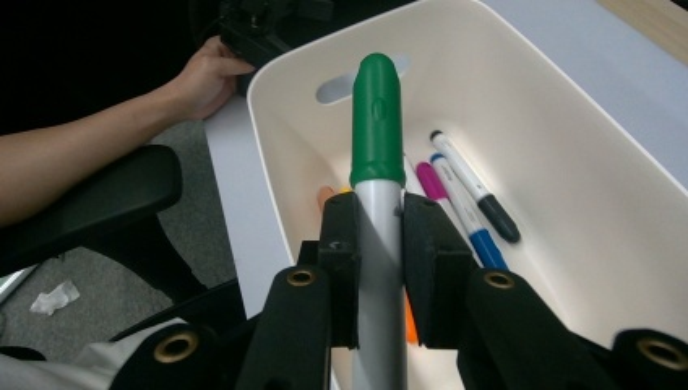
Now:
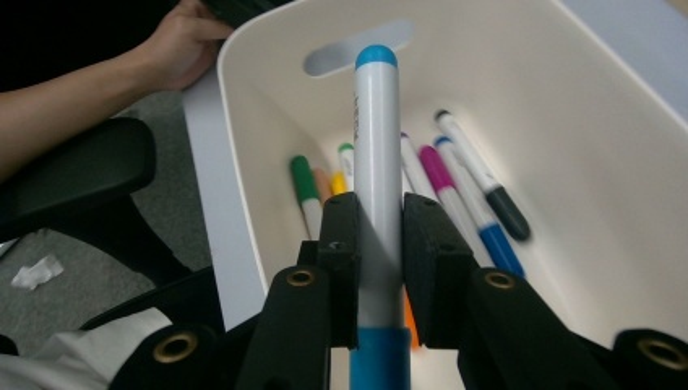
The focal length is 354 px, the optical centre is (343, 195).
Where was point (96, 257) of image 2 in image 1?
[111, 282]
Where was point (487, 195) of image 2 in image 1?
[478, 203]
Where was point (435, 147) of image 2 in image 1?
[431, 163]
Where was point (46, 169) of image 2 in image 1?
[86, 192]
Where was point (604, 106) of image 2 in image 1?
[568, 121]
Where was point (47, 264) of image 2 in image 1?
[65, 289]
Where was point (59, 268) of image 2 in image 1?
[75, 294]
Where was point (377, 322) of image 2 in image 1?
moved
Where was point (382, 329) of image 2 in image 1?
moved
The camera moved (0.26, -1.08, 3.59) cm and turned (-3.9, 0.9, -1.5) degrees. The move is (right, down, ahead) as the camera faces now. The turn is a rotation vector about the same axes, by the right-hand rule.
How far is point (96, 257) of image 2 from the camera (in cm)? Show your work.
In image 1: (111, 282)
Lens distortion: small
With the camera's turn undone = (111, 282) rotated by (3.9, -0.9, 1.5) degrees = (104, 251)
Disparity in x = 104 - 96 = 8 px, too small to triangulate
Depth by eye: about 111.4 cm
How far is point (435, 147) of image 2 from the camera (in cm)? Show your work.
In image 1: (431, 163)
Lens distortion: small
With the camera's turn undone = (431, 163) rotated by (3.9, -0.9, 1.5) degrees = (427, 141)
Disparity in x = 427 - 435 = -8 px, too small to triangulate
Depth by eye: about 30.2 cm
